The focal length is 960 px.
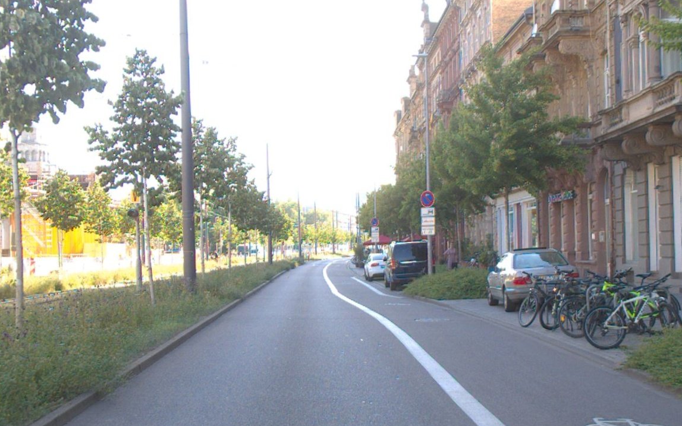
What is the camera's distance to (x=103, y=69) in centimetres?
1238

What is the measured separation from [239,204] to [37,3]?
30601 mm

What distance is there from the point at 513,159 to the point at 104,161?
44.0 feet

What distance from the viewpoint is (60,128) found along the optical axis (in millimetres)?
11671

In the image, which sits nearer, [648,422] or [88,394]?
[648,422]

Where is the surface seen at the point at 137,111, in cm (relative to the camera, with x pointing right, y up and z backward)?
(-448, 212, -2121)

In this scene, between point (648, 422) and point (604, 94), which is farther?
point (604, 94)

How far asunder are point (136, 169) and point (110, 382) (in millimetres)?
12699

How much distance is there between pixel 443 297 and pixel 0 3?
21.1 m

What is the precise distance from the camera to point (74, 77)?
39.0ft

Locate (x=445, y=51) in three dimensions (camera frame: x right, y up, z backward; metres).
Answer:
(8.62, 12.66, -79.77)

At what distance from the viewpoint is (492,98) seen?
3171 centimetres

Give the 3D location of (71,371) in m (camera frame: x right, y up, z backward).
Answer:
(-2.66, -1.48, -9.38)

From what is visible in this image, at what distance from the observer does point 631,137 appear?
29.3 m

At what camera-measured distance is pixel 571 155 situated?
98.4 feet

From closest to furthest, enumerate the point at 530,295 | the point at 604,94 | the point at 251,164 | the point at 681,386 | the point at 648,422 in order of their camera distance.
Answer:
the point at 648,422 < the point at 681,386 < the point at 530,295 < the point at 604,94 < the point at 251,164

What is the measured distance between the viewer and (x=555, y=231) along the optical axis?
143 ft

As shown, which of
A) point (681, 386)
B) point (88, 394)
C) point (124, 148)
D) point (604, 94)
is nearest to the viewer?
point (88, 394)

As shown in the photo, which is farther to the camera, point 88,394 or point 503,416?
point 88,394

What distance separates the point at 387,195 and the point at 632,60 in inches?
1309

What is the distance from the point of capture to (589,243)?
128 feet

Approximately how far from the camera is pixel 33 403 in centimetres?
858

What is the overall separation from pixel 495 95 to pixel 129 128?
14130 mm
